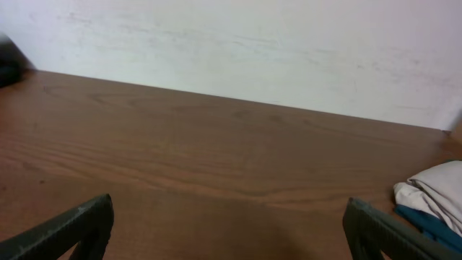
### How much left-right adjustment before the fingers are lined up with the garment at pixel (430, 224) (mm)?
264mm right

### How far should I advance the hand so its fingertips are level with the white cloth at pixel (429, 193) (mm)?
183mm

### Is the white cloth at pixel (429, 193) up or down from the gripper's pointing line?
down

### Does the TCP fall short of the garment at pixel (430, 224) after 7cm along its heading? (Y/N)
Y

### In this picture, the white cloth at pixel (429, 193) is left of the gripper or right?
right

